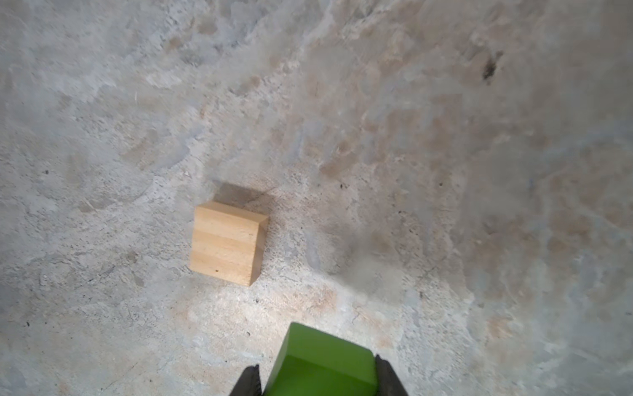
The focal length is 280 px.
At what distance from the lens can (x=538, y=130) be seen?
4.46 inches

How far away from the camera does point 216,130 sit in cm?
13.5

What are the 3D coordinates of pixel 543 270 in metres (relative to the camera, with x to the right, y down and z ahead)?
(0.096, 0.029, 0.118)

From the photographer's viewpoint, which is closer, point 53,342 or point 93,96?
point 93,96

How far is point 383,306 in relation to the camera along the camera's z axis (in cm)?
13.1

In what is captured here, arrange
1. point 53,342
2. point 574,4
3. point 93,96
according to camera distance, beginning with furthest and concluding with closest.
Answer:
point 53,342 → point 93,96 → point 574,4

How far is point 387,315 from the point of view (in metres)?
0.131

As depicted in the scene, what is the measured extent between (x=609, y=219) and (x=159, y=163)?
0.648 feet

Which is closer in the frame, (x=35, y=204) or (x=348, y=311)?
(x=348, y=311)

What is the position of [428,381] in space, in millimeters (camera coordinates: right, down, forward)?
(55, 83, 132)

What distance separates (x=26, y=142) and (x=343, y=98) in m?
0.168

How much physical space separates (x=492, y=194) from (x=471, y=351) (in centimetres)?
6.8

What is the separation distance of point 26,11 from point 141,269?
129mm

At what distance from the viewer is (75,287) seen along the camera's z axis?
6.27 inches

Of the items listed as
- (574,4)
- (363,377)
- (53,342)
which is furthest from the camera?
(53,342)

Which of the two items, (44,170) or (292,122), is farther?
(44,170)

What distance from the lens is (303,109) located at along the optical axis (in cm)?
12.7

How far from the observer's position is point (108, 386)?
16.4 centimetres

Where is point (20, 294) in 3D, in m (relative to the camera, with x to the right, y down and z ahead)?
(-0.178, 0.054, 0.166)

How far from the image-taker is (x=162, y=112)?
0.138 meters

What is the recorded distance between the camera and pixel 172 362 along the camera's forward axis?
15.5 centimetres

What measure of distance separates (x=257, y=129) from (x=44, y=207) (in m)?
0.130

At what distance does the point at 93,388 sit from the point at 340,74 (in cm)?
22.0
